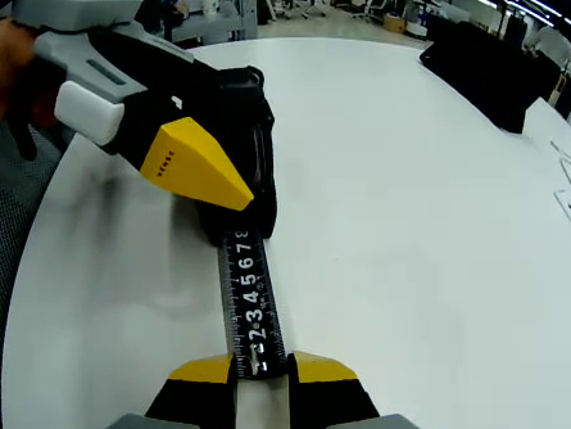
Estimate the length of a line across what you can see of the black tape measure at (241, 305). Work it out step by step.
Physical size ≈ 2.4 cm
Endpoints: (224, 309), (273, 299)
Size in pixels = sqrt((273 - 224)^2 + (309 - 299)^2) = 50 px
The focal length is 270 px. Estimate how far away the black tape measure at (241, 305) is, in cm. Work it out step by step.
Distance from the camera = focal length * physical size / size in pixels = 270 * 2.4 / 50 = 13.0 cm
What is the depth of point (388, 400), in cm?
10.6
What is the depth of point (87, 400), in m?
0.11
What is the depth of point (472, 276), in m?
0.14
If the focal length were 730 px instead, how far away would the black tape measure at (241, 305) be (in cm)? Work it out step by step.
Distance from the camera = focal length * physical size / size in pixels = 730 * 2.4 / 50 = 35.0 cm
